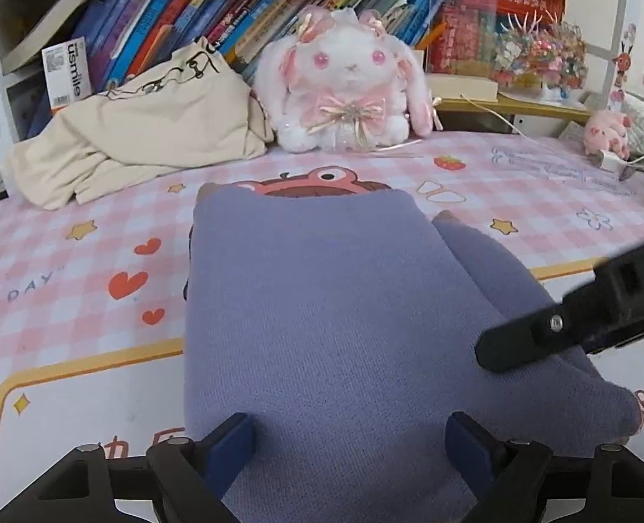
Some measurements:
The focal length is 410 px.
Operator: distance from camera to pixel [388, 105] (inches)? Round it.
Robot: Around 18 in
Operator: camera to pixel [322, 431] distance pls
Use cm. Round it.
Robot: Around 13 cm
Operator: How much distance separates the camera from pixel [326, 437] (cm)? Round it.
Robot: Around 13 cm
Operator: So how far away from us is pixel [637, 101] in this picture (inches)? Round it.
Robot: Around 28 in
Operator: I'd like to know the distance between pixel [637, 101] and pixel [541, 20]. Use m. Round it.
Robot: Around 0.44 m
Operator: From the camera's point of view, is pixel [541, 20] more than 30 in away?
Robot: Nope
